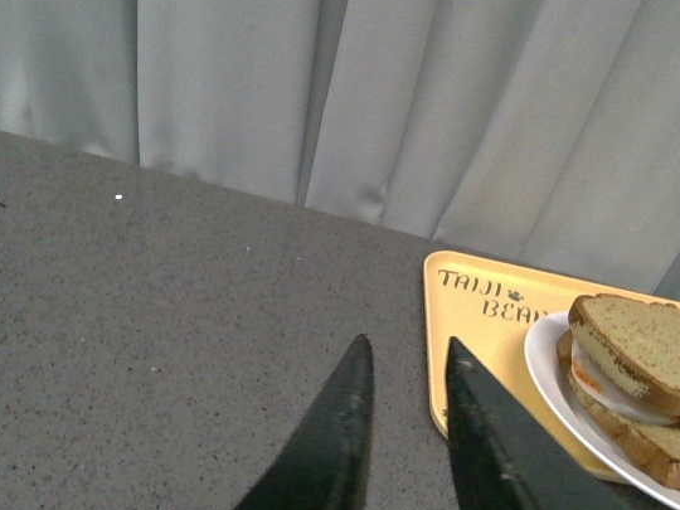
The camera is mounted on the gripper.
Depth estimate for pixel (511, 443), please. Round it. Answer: 7 centimeters
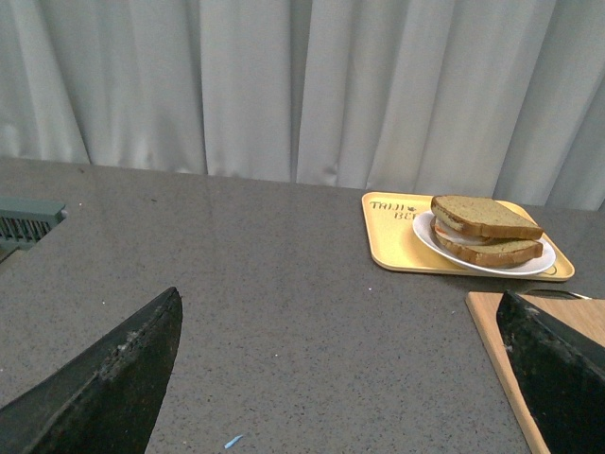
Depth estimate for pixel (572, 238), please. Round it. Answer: 66 centimeters
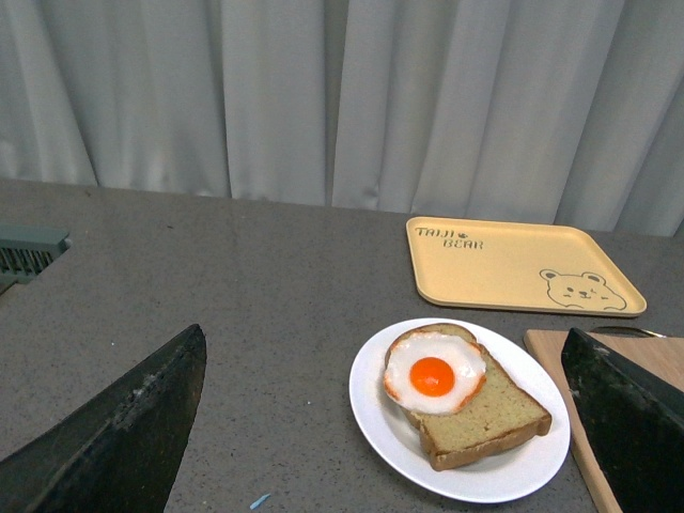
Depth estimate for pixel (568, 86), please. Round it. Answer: 62 centimeters
